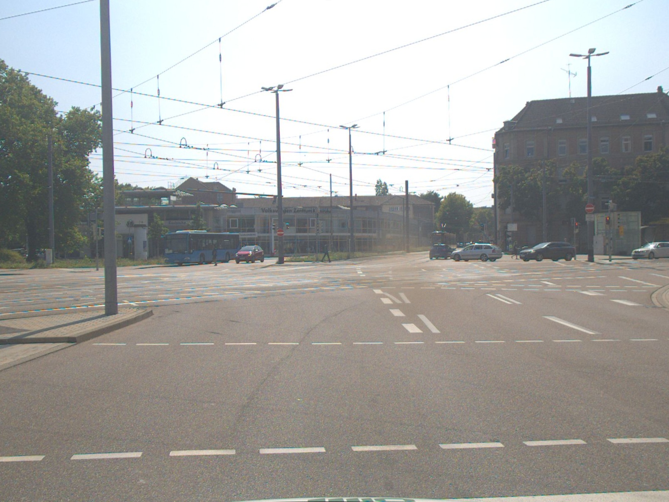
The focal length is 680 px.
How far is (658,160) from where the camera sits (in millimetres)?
76501

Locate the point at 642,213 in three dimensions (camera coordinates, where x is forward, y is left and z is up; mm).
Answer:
(79089, -35821, 4144)

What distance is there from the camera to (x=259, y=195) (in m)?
55.8

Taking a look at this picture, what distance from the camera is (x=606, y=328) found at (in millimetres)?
13277

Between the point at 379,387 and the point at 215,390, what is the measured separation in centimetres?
179

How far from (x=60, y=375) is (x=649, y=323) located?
38.0 feet

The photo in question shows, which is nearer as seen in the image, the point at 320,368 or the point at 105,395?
the point at 105,395

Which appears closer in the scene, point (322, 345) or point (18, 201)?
point (322, 345)

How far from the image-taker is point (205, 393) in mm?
7192

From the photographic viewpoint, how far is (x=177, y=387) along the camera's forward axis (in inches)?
290

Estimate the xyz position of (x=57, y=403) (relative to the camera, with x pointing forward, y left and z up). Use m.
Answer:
(6.69, 2.76, -1.44)

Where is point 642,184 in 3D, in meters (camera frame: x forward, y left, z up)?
(76.74, -34.82, 7.16)

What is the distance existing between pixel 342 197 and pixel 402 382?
197 ft

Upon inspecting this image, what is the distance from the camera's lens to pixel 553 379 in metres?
8.00

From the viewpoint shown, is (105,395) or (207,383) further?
(207,383)

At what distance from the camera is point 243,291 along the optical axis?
2241 cm

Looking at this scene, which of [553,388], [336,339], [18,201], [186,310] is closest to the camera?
[553,388]

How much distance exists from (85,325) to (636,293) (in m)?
16.8

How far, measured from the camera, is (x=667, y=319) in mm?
14972

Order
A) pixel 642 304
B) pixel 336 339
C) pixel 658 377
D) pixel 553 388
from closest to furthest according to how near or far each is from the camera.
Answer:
pixel 553 388
pixel 658 377
pixel 336 339
pixel 642 304

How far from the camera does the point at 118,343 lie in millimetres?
10851

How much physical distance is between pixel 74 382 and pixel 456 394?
14.1 feet

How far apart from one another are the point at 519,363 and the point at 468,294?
39.6 ft
